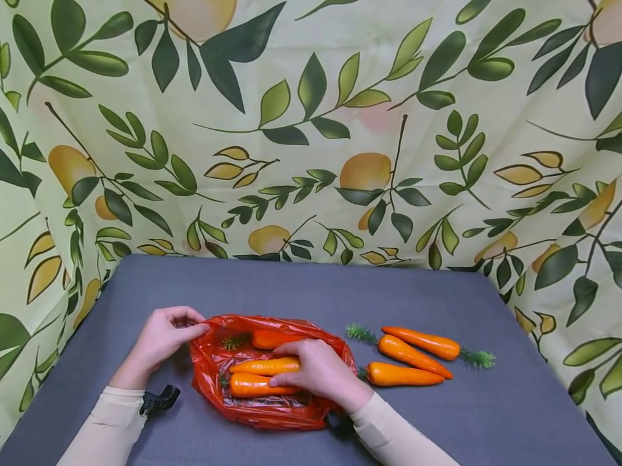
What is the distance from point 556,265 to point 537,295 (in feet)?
0.29

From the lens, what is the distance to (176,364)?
573 millimetres

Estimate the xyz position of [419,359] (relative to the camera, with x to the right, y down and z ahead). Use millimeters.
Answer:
(213, 281, 632)

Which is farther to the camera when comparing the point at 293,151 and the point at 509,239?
the point at 509,239

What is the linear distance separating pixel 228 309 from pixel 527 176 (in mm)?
703

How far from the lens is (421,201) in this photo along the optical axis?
0.72 metres

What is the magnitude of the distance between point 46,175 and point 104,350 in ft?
1.29

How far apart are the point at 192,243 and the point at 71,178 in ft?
1.03

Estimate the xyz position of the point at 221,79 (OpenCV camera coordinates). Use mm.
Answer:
(-142, -269, 459)

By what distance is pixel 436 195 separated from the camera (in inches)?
28.15

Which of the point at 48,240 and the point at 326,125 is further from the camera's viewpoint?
the point at 326,125

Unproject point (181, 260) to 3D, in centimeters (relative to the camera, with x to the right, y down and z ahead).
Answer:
(-36.2, 8.4, 79.8)

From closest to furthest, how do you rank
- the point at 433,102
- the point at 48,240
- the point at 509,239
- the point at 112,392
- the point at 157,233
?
1. the point at 48,240
2. the point at 112,392
3. the point at 433,102
4. the point at 157,233
5. the point at 509,239

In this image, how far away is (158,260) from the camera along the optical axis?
2.574 feet

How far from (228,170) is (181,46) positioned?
0.776 feet

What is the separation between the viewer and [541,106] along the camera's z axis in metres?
0.58

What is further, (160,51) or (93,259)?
(93,259)

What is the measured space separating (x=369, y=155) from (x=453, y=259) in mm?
426

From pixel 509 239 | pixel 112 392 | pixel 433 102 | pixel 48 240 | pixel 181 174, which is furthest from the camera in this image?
pixel 509 239

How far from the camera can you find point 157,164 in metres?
0.56

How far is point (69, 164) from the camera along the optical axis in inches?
20.84

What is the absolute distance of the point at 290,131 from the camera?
54.8 cm

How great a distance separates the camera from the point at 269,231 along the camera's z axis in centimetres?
75.7
